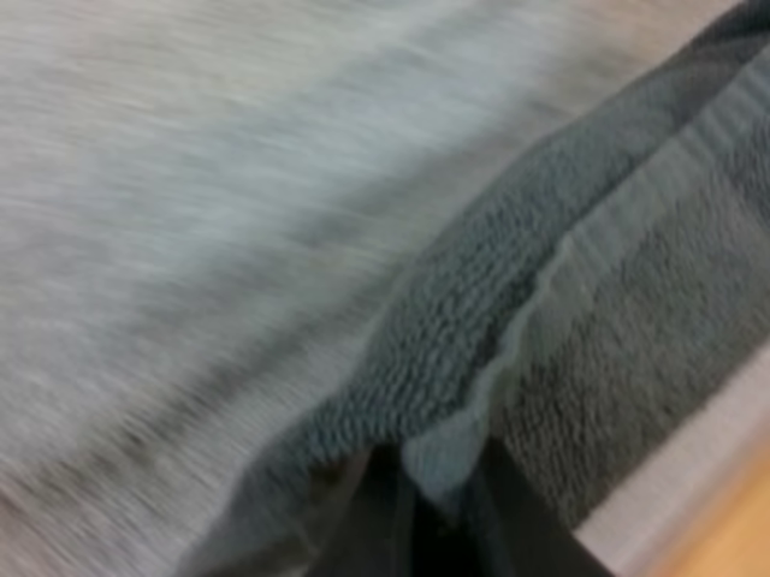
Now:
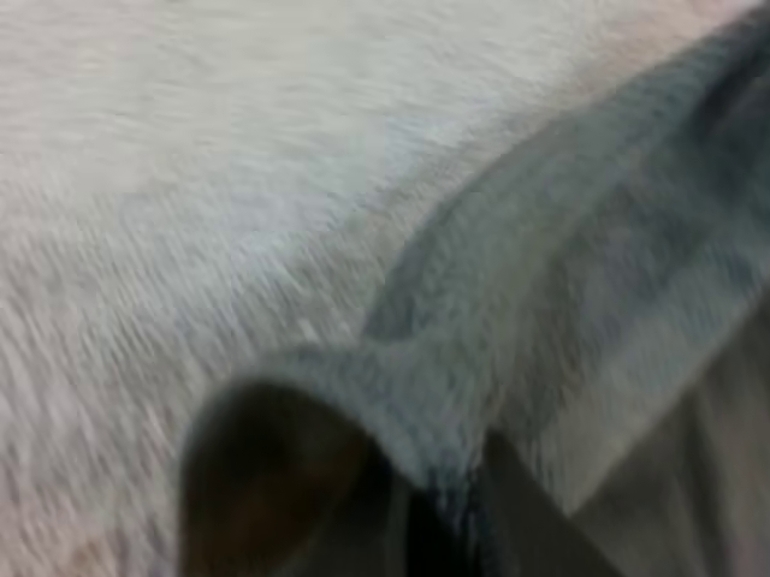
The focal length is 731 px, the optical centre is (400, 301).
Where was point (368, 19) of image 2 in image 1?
out of view
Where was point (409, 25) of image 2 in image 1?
out of view
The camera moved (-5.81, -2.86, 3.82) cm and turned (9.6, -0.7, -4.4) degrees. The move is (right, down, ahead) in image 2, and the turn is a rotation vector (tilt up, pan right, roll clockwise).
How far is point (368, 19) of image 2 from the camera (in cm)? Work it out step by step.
In image 1: out of view, so can't triangulate
Depth by eye: about 22.6 cm
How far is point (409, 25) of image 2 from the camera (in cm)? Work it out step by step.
In image 1: out of view, so can't triangulate
Depth by eye: about 23.2 cm
